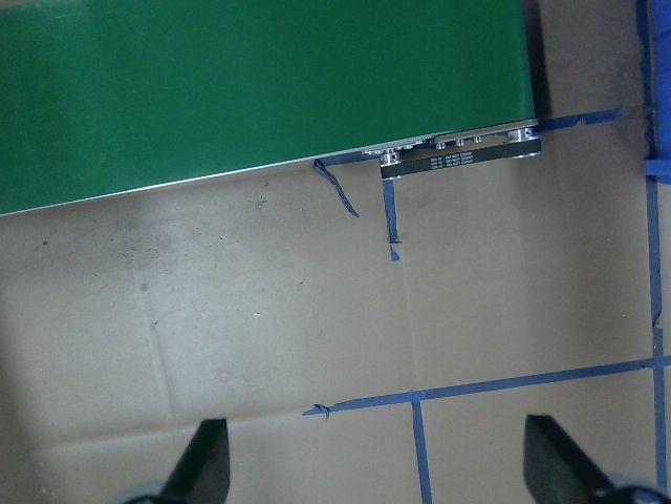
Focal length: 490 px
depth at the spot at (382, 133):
37.1 cm
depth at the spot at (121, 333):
47.9 cm
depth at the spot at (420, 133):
37.0 cm
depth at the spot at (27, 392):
49.1 cm
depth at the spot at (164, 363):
48.4 cm
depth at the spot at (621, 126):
43.7 cm
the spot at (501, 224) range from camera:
45.4 cm
